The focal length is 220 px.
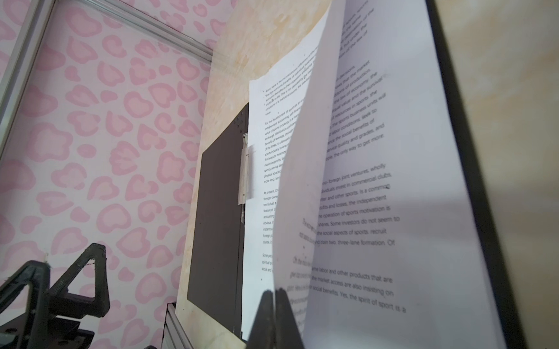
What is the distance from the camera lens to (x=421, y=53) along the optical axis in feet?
0.431

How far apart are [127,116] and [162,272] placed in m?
0.414

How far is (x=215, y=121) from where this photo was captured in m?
0.509

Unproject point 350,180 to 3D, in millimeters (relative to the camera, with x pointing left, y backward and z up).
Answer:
(-51, -157, -4)

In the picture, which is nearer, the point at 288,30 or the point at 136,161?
the point at 288,30

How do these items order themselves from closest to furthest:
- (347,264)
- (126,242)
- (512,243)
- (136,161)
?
(512,243)
(347,264)
(126,242)
(136,161)

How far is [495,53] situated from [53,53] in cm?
80.3

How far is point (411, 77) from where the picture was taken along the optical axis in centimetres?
13.4

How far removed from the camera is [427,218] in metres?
0.114

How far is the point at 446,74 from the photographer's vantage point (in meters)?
0.123

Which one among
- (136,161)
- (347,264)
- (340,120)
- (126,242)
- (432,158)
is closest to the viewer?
(432,158)

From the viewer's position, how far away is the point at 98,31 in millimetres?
576

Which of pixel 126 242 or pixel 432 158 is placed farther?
pixel 126 242

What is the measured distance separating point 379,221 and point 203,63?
0.784 m

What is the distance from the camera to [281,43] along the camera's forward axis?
0.298 meters

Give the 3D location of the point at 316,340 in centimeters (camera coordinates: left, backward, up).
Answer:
(-2.7, -15.5, -11.3)

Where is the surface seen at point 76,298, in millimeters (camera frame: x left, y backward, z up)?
(234, -237, -133)

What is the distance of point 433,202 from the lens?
11.3 centimetres

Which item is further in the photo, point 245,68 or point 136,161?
point 136,161

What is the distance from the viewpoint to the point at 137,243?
0.558m

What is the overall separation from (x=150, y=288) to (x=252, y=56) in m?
0.590

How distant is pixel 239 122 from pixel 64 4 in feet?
1.974

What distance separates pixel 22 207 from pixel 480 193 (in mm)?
740
